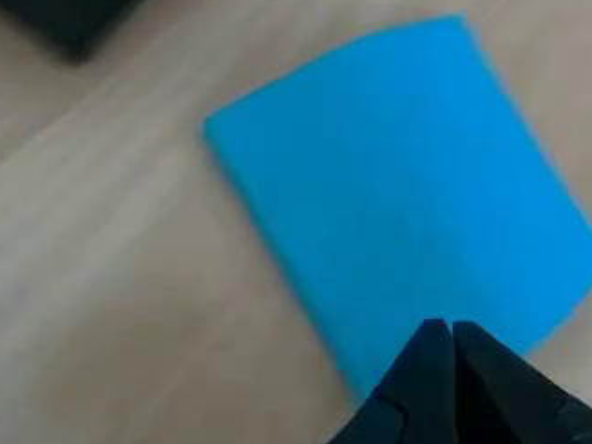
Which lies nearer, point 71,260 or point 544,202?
point 71,260

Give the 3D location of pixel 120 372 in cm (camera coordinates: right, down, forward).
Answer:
(-3.0, 2.6, 10.8)

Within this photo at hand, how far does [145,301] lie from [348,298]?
3.8cm

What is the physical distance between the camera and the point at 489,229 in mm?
126

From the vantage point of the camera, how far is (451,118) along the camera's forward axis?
131mm

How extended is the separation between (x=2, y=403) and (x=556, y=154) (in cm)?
13.2

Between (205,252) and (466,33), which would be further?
(466,33)

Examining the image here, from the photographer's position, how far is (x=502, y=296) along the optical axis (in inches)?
4.85

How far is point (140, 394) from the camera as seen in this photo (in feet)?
0.354

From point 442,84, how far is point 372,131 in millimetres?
22

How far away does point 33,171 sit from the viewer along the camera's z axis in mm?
113

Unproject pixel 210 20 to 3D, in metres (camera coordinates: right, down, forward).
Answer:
(-0.017, -0.042, 0.129)

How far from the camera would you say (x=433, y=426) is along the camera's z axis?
65 mm

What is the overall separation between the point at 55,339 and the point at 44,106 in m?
0.042

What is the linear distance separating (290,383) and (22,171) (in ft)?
0.201

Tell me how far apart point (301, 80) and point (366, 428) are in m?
0.080

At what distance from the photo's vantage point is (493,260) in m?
0.125

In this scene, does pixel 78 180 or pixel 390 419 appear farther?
pixel 78 180

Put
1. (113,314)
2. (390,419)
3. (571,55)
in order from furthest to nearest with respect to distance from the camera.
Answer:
1. (571,55)
2. (113,314)
3. (390,419)

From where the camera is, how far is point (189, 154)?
12.1cm

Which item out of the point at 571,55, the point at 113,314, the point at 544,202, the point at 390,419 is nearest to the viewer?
the point at 390,419

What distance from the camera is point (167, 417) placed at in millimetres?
108

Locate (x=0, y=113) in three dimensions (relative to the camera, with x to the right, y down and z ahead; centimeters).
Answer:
(-5.1, -1.9, 11.4)
